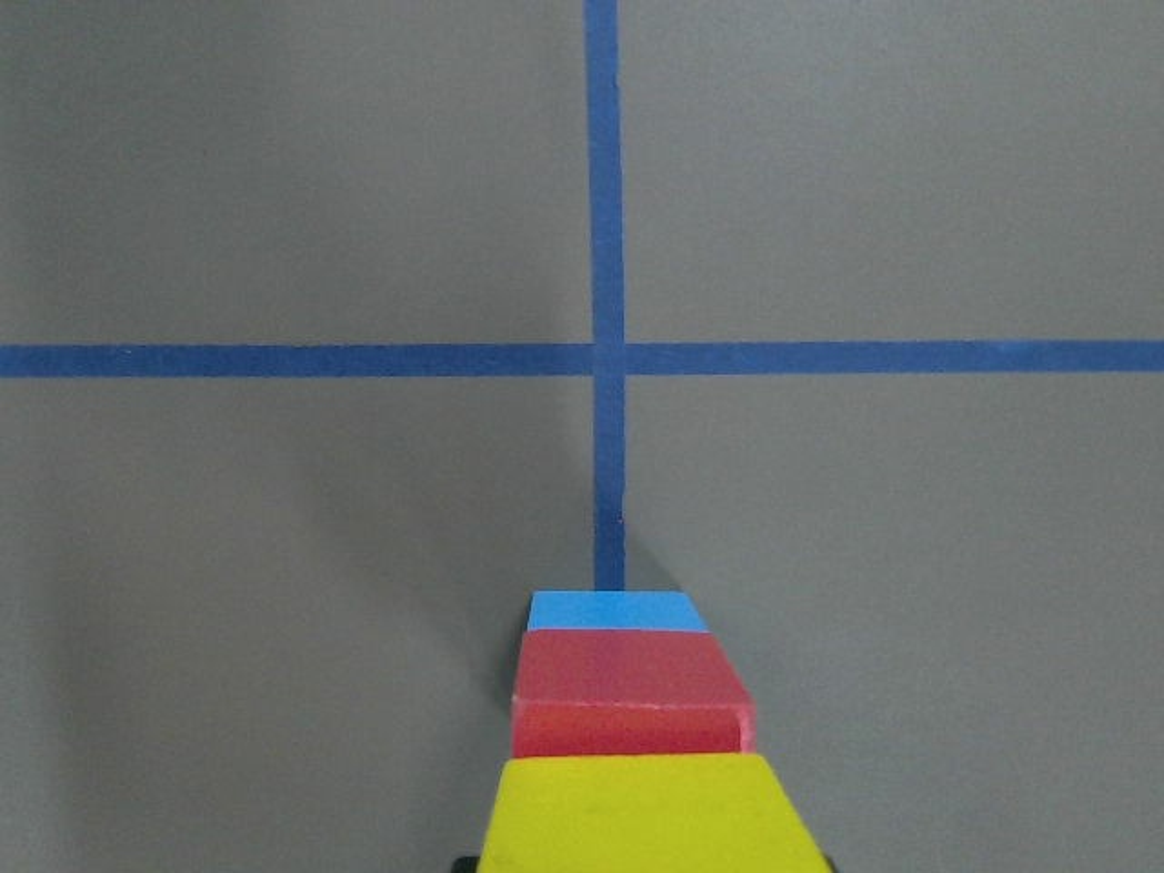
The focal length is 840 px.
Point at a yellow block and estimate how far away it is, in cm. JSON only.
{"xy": [595, 813], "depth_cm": 14.7}
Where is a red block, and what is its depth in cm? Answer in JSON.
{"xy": [601, 692], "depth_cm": 18.0}
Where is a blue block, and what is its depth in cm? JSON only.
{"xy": [559, 610], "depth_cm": 24.3}
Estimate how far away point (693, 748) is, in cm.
17.6
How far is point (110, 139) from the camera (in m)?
0.254
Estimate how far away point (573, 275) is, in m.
0.260
